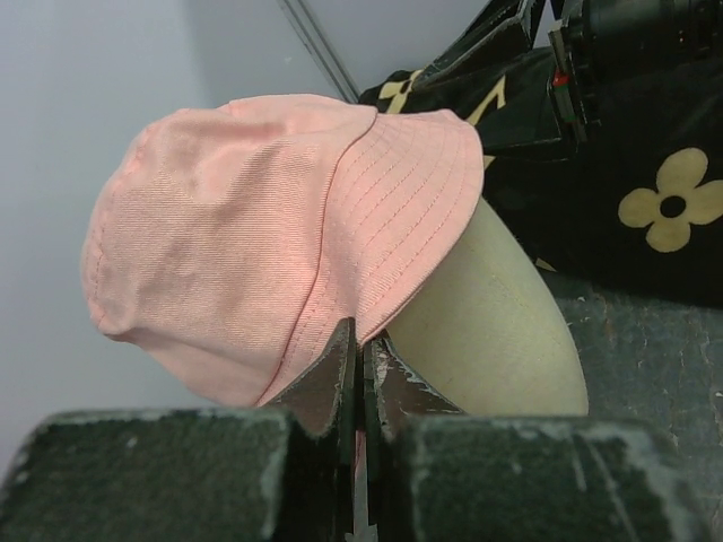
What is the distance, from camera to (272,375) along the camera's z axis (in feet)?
0.569

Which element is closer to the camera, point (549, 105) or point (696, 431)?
point (549, 105)

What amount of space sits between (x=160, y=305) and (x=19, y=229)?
460mm

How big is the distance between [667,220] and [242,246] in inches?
18.98

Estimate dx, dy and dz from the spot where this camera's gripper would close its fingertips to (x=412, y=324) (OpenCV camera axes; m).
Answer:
(0.019, 0.002, 0.018)

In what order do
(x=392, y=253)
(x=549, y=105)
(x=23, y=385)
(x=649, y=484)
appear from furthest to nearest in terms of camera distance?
1. (x=23, y=385)
2. (x=549, y=105)
3. (x=392, y=253)
4. (x=649, y=484)

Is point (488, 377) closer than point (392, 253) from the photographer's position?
No

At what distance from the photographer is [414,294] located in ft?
0.438

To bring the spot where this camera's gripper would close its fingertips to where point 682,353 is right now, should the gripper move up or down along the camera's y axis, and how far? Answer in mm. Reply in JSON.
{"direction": "down", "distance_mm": 75}

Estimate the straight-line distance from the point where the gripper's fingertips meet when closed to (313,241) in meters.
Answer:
0.038

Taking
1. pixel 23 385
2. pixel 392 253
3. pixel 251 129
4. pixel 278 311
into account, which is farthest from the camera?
pixel 23 385

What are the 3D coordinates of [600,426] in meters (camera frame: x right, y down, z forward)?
(0.018, 0.012, 0.033)

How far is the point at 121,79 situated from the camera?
0.581 m

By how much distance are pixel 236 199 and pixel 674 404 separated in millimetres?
495

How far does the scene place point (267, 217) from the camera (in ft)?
0.558

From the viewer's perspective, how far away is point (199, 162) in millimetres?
181

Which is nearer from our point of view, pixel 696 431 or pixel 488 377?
pixel 488 377

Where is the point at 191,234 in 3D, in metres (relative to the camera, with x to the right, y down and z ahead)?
(-0.068, -0.014, 0.170)

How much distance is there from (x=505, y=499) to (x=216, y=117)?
0.639 feet

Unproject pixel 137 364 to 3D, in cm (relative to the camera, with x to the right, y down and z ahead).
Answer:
(-31.0, 12.6, 58.6)

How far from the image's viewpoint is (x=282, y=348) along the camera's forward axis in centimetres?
16.5

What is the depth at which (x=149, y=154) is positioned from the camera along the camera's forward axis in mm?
180

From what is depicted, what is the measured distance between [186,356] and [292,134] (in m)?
0.104

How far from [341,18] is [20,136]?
52.5 cm

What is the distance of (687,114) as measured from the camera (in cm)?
42.7

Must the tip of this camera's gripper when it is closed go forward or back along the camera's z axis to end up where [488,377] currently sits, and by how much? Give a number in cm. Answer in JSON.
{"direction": "forward", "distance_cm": 3.1}

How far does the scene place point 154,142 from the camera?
0.594ft
